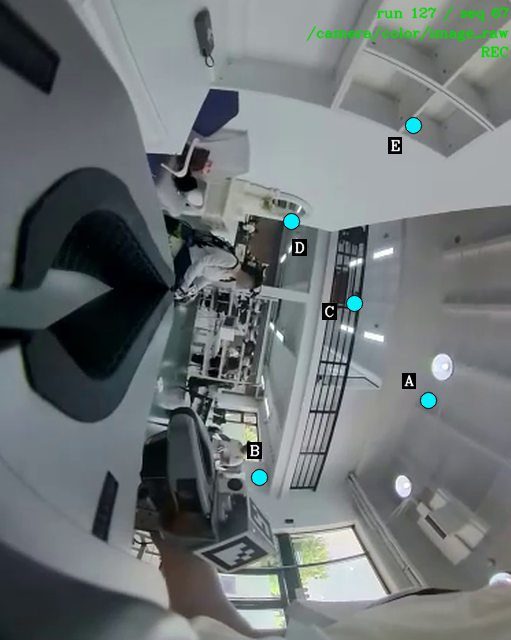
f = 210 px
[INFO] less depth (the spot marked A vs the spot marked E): The spot marked E.
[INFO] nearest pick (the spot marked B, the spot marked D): The spot marked D.
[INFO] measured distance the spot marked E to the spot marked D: 2.0 metres.
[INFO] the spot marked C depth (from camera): 5.0 metres.
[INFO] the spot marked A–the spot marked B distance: 5.1 metres.
